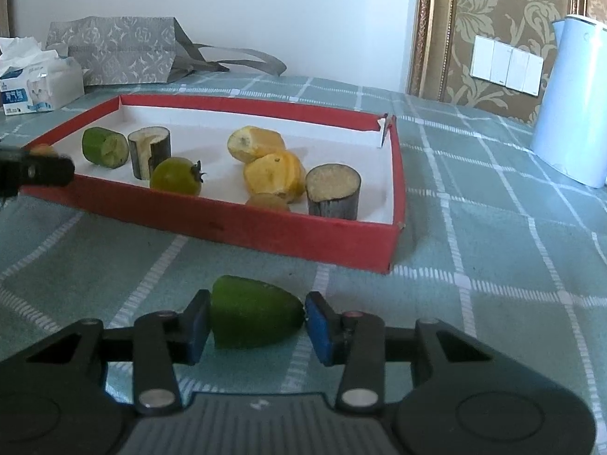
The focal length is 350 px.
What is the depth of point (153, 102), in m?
0.387
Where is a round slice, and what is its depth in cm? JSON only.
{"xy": [105, 147], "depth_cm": 27.9}
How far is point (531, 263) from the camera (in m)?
0.200
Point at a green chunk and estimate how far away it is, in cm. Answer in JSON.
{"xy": [251, 313], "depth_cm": 14.2}
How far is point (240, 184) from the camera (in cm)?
27.5
